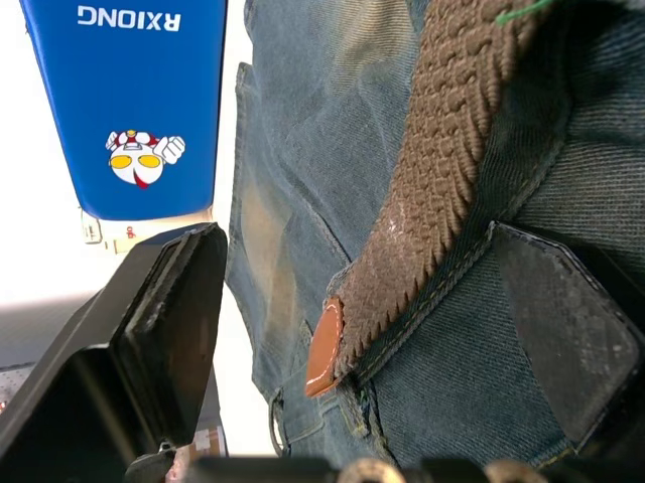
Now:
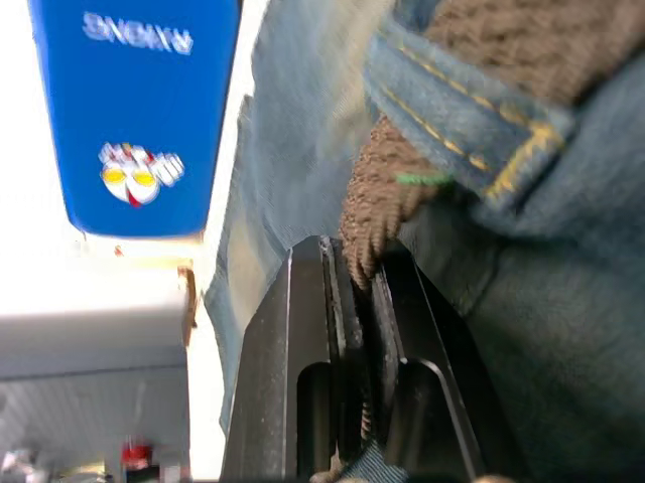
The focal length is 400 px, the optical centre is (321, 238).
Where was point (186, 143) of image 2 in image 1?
[187, 123]
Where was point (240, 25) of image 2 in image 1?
[228, 0]
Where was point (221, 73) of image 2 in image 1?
[214, 50]
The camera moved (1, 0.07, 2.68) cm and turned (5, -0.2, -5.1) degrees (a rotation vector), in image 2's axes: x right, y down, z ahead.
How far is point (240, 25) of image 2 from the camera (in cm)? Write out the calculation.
Same point in image 1: (228, 0)
Lens distortion: small
Corrected for the turn = (228, 0) rotated by (-5, 0.2, 5.1) degrees = (253, 38)
Disparity in x = 253 − 240 = 13 px
Pixels from centre = 253 − 321 = -68 px
Depth = (focal length × move right − pixels from centre × move ahead) / disparity = (400 × 1 − (-68) × 2.68) / 13 = (400 − (-182.24)) / 13 = 582.24 / 13 = 44.8 cm
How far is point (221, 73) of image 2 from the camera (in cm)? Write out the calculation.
Same point in image 1: (214, 50)
Lens distortion: small
Corrected for the turn = (214, 50) rotated by (-5, 0.2, 5.1) degrees = (234, 83)
Disparity in x = 234 − 221 = 13 px
Pixels from centre = 234 − 321 = -87 px
Depth = (focal length × move right − pixels from centre × move ahead) / disparity = (400 × 1 − (-87) × 2.68) / 13 = (400 − (-233.16)) / 13 = 633.16 / 13 = 48.7 cm
